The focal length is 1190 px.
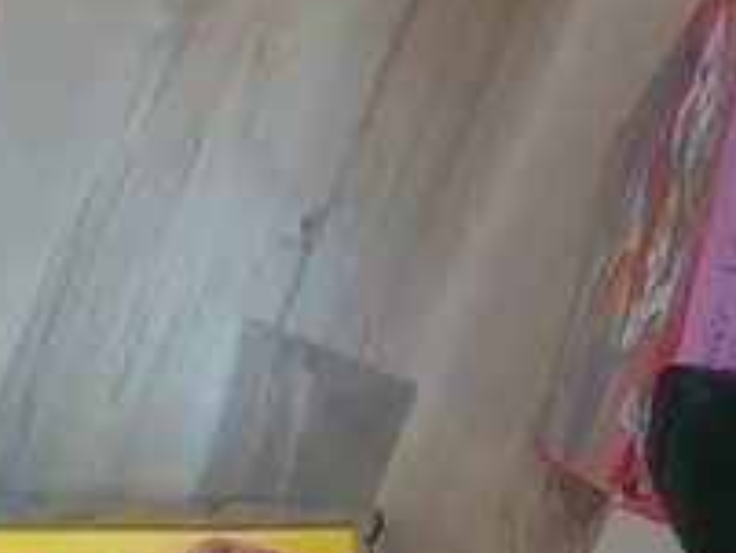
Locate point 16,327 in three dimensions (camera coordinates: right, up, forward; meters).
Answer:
(-0.082, -0.012, 0.269)

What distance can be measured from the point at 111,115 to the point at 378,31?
2.55 inches

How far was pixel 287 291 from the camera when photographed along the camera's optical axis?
0.267 m

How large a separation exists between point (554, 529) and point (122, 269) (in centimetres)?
10.8

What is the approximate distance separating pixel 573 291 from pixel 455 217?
29 mm

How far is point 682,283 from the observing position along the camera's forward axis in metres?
0.146

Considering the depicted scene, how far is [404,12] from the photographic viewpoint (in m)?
0.273

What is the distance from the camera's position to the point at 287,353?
26.5 centimetres

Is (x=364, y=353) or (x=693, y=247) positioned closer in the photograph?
(x=693, y=247)

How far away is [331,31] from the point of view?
0.274 meters

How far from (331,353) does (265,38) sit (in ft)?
0.243

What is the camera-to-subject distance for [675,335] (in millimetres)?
143

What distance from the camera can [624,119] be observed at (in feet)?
0.881

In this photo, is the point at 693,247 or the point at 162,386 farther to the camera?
the point at 162,386

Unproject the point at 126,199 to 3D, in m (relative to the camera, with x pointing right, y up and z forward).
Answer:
(-0.057, 0.018, 0.272)

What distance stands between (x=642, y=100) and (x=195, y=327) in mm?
105

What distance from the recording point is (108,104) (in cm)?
27.5

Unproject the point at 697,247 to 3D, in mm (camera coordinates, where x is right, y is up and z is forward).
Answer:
(36, 4, 144)

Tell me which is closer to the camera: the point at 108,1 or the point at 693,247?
the point at 693,247

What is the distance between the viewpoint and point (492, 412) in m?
0.261

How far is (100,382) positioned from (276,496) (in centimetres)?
4.7
